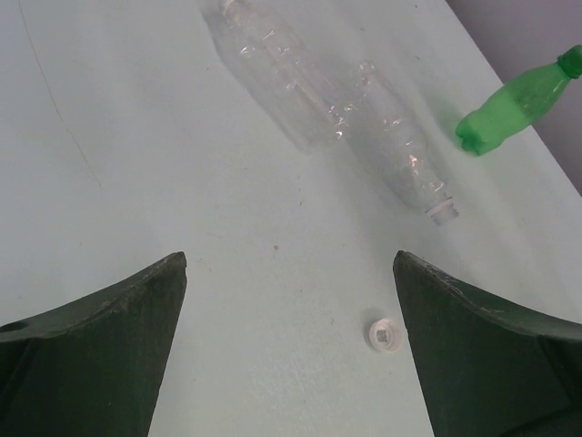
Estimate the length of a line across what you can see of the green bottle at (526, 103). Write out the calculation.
Real size: about 5.6 cm
Opposite edges: (511, 81), (537, 118)
Size in the image = sqrt((537 - 511)^2 + (118 - 81)^2) = 45 px
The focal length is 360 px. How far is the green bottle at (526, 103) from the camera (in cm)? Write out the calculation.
Distance from the camera = focal length * real size / size in the image = 360 * 5.6 / 45 = 44.8 cm
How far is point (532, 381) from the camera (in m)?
0.07
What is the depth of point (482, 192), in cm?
47.4
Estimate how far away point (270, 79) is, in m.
0.41
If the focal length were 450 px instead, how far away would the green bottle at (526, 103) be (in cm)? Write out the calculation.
Distance from the camera = focal length * real size / size in the image = 450 * 5.6 / 45 = 56.0 cm
